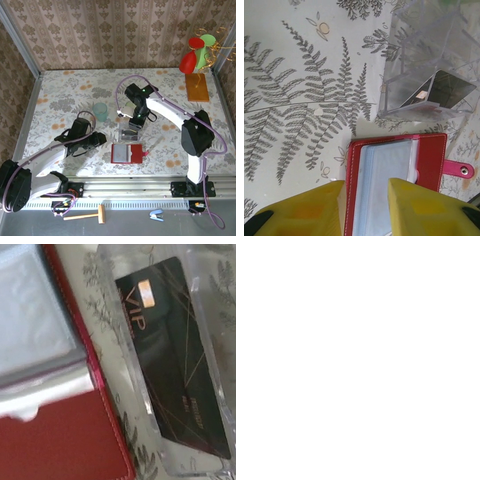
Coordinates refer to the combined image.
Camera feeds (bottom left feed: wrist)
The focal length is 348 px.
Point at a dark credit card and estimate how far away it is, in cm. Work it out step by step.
Position in the image: (172, 363)
Opposite edges: (146, 267), (200, 451)
Span in pixels = sqrt((200 - 146)**2 + (451 - 267)**2) = 192 px
Real span ~ 8.8 cm
Distance = focal length * real span / span in pixels = 348 * 8.8 / 192 = 16.0 cm
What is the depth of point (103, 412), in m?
0.192
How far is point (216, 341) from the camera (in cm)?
17.7
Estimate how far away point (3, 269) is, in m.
0.174
